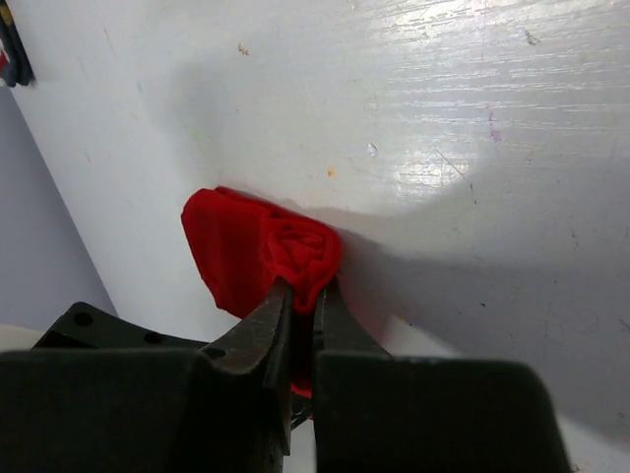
**Question:** Operator check: the red fabric sock left or right of TCP?
**Answer:** Left.

**Question:** Estimate how far from the lens the red fabric sock is. No need to be exact.
**Answer:** 17 centimeters.

